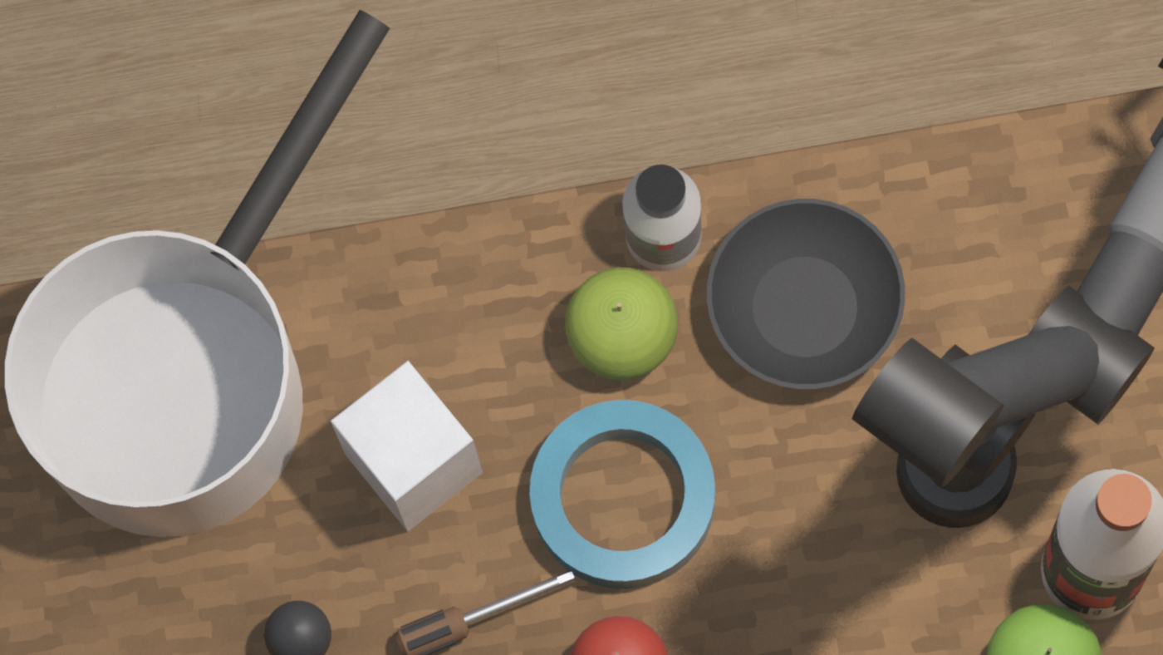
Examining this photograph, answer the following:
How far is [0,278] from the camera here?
3.00 metres

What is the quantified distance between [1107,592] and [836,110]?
970 mm

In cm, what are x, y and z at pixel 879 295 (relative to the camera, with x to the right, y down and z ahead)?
(18.3, -2.0, 223.3)

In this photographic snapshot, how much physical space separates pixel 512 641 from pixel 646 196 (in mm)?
282

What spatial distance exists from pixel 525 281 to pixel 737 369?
14.4 centimetres

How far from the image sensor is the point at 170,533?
7.269 ft

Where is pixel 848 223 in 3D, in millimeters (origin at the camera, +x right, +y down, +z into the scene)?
(164, -64, 2234)

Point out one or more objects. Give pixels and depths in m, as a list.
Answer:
- ball [297, 630]: 2.166 m
- bowl [806, 293]: 2.247 m

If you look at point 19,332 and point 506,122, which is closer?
point 19,332

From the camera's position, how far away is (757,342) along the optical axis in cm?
223.5

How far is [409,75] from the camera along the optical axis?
303.7cm

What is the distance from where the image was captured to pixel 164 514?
2.16 m

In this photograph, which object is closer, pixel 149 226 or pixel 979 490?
pixel 979 490

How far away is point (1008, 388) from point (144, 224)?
1.24m

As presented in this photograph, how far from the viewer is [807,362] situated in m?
2.23

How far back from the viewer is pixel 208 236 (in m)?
3.01

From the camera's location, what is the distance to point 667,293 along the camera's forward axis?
2209mm
